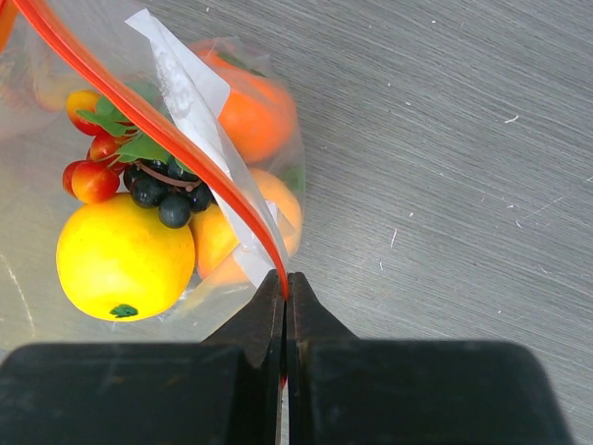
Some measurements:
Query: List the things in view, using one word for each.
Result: Bag, fruit, gripper, surface
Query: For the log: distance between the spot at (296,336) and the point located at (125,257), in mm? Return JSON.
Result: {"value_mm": 154}
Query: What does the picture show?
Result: A gripper is at the orange edge of a clear plastic bag holding colorful fruit on a gray, wood-grained surface.
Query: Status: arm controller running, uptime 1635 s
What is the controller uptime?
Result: The controller uptime is 1635 s.
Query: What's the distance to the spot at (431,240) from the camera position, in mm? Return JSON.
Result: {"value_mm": 335}
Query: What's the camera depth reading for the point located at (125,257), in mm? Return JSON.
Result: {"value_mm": 206}
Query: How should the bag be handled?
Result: Gently, keeping it upright
